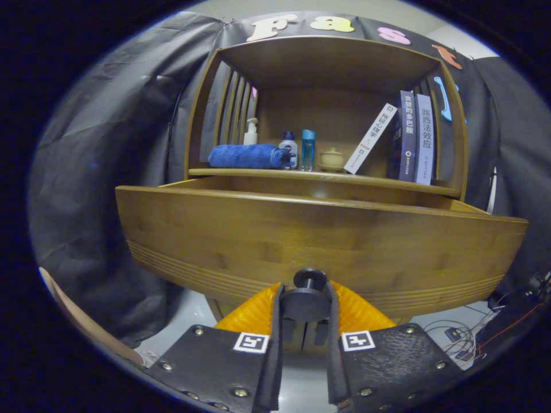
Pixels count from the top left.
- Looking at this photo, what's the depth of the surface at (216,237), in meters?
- 0.156m
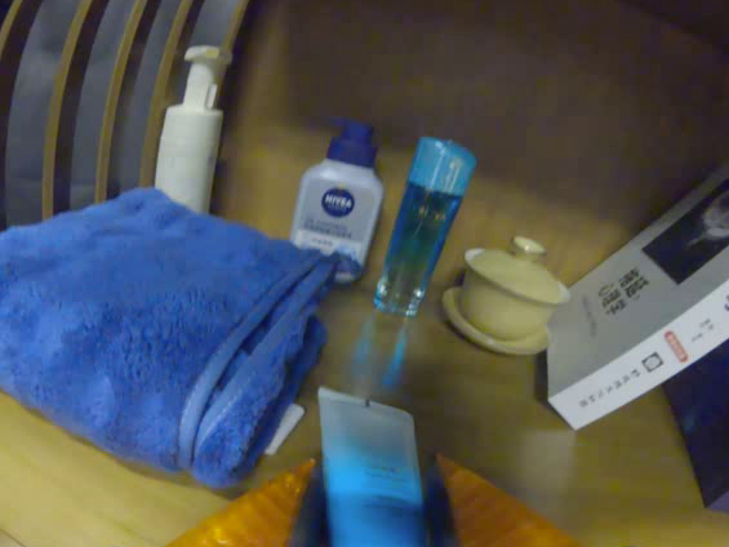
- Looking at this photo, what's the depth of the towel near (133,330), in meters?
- 0.129m
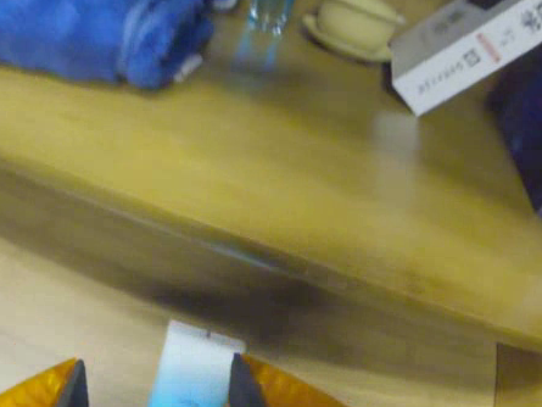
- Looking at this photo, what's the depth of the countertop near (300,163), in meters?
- 0.181m
